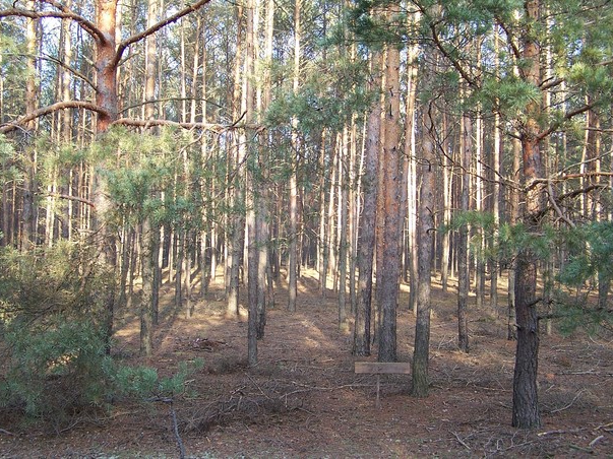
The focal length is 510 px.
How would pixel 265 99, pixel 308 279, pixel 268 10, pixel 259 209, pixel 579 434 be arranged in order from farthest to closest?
pixel 308 279
pixel 268 10
pixel 265 99
pixel 259 209
pixel 579 434

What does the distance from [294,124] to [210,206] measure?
5.70ft

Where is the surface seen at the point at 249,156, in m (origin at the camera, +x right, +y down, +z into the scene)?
(-0.85, -1.08, 7.53)

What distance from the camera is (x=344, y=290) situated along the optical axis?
16384 mm

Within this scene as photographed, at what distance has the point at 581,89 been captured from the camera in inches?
223

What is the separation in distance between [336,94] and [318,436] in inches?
203

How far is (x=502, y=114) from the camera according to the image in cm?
590

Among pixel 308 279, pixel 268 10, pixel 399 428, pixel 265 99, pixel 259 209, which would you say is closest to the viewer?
pixel 399 428

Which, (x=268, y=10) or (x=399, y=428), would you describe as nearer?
(x=399, y=428)

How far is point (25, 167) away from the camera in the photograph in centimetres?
744

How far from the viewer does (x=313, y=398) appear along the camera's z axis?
925 cm

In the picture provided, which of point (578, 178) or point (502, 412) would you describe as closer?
point (578, 178)

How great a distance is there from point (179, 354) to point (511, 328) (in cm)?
969

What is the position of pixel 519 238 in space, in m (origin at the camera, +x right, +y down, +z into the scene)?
(2.16, 0.09, 5.12)

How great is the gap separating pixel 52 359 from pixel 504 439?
5664 millimetres

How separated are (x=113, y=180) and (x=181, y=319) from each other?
13.9m

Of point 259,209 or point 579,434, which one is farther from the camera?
point 259,209

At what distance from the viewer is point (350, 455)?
21.4 feet

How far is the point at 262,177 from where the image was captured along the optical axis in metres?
7.64

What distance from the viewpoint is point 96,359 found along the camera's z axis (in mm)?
6458

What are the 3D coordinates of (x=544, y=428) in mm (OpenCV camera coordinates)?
(3121, 2608, 6630)

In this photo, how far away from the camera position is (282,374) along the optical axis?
1097 cm

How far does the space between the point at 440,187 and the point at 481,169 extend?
739cm
